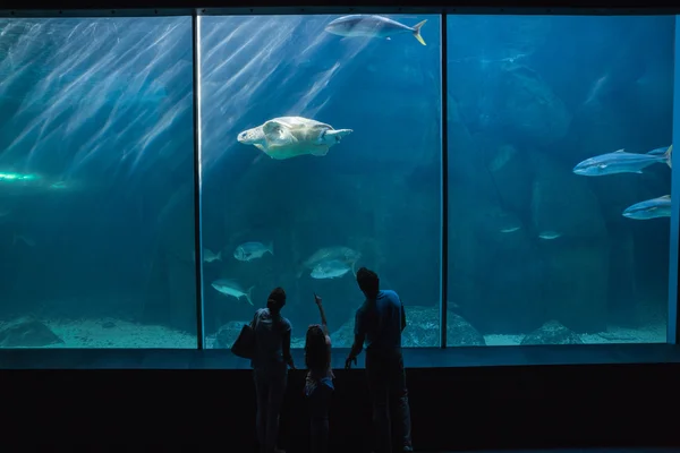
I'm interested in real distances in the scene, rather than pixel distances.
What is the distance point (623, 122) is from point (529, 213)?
153 inches

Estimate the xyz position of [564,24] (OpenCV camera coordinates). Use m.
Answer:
(6.92, -6.22, 14.99)

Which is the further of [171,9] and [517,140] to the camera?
[517,140]

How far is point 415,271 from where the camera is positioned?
43.1ft

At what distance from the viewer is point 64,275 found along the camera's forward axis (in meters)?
17.0

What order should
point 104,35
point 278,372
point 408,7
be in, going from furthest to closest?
1. point 104,35
2. point 408,7
3. point 278,372

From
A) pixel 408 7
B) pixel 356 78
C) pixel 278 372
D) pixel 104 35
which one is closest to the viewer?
pixel 278 372

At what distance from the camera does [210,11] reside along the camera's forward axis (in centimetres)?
448

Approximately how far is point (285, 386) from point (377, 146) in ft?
33.0

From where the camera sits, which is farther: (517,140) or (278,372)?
(517,140)

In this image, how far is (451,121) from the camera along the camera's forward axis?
12969 mm

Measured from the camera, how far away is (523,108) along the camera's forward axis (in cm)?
1278

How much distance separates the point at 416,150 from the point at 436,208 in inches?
65.0

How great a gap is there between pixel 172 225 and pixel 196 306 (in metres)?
8.11

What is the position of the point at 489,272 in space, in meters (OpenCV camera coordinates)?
(3.89, 1.20, 12.72)

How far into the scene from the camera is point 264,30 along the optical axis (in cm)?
1145

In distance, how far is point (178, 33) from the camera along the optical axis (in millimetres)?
11047

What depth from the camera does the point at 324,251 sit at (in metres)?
8.95

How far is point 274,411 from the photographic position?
332 cm

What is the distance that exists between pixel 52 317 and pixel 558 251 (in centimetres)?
1449

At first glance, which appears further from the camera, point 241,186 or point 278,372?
point 241,186

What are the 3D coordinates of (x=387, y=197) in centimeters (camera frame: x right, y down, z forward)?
(116, -71, 1202)

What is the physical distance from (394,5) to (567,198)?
381 inches
